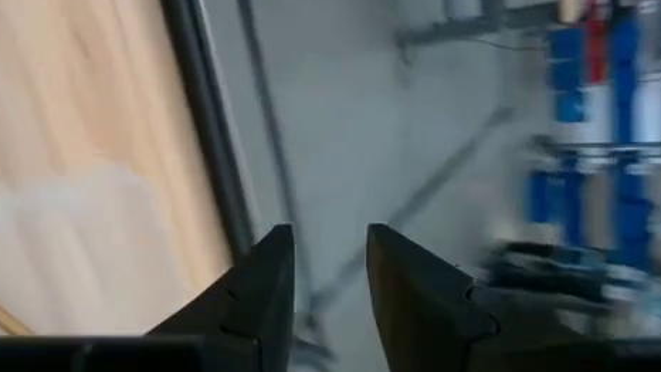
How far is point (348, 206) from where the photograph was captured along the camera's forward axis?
2.160 metres

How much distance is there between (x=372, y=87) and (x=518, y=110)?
3.112 metres

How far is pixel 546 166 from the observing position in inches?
211.63

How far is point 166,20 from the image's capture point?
305 millimetres

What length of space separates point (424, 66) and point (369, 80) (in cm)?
73.2

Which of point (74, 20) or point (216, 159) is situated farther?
point (216, 159)

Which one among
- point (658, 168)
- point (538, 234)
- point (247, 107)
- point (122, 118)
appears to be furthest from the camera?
point (538, 234)

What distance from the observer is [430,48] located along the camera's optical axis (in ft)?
9.642

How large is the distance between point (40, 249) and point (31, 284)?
0.019m

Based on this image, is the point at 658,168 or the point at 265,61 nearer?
the point at 265,61

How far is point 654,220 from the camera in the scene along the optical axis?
5.058 m

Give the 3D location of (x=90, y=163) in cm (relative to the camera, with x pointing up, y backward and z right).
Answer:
(1.3, -26.4, -14.4)

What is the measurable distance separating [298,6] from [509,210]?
363.1cm

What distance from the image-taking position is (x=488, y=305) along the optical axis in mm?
70

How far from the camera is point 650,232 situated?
16.771 feet

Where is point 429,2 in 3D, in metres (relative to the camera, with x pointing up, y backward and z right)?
(1.149, -2.877, 0.611)

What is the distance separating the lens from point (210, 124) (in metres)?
0.327

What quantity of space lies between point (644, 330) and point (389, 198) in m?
2.101

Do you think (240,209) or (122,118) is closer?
(122,118)

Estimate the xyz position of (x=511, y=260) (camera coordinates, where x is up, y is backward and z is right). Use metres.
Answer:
(-0.607, -3.952, 1.476)

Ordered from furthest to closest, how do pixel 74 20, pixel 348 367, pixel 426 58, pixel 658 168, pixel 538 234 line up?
pixel 538 234
pixel 658 168
pixel 426 58
pixel 348 367
pixel 74 20

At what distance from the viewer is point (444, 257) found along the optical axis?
3232 mm

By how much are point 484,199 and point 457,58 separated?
1.249 metres
